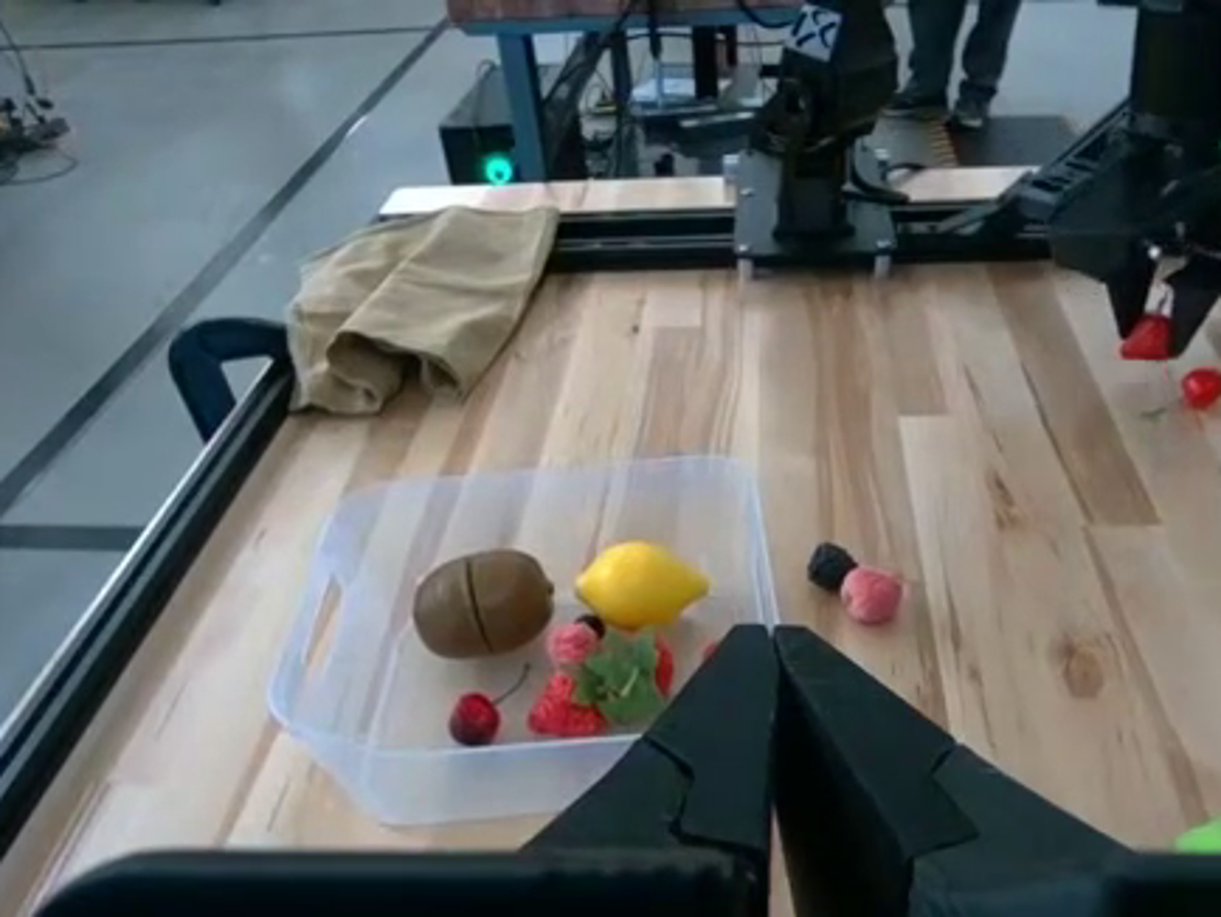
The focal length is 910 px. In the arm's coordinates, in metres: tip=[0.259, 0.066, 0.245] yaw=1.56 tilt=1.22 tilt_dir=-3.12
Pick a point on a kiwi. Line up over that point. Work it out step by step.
Kiwi: at (485, 597)
Going straight down, the gripper lands: below the image
Offset right in the image ≈ -0.128 m
Offset up in the image ≈ 0.228 m
Image right, in the arm's axes = (cos(yaw), sin(yaw)) = (cos(1.56), sin(1.56)) = (0.011, 1.000)
Image up, in the arm's axes = (-sin(yaw), cos(yaw)) = (-1.000, 0.011)
Move = offset right * image right + offset up * image up = -0.128 * (0.011, 1.000) + 0.228 * (-1.000, 0.011) = (-0.229, -0.125) m
Target = tip + move = (0.259, 0.066) + (-0.229, -0.125) = (0.030, -0.059) m
Length of the move = sqrt((-0.229)^2 + (-0.125)^2) = 0.261 m
Already lined up (within 0.02 m)? 0.261 >= 0.02, so no
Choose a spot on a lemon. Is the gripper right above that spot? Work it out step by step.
Lemon: at (642, 586)
Going straight down, the gripper lands: below the image
Offset right in the image ≈ -0.056 m
Offset up in the image ≈ 0.232 m
Image right, in the arm's axes = (cos(yaw), sin(yaw)) = (cos(1.56), sin(1.56)) = (0.011, 1.000)
Image up, in the arm's axes = (-sin(yaw), cos(yaw)) = (-1.000, 0.011)
Move = offset right * image right + offset up * image up = -0.056 * (0.011, 1.000) + 0.232 * (-1.000, 0.011) = (-0.233, -0.053) m
Target = tip + move = (0.259, 0.066) + (-0.233, -0.053) = (0.026, 0.013) m
Length of the move = sqrt((-0.233)^2 + (-0.053)^2) = 0.239 m
Lined up (within 0.02 m)? 0.239 >= 0.02, so no
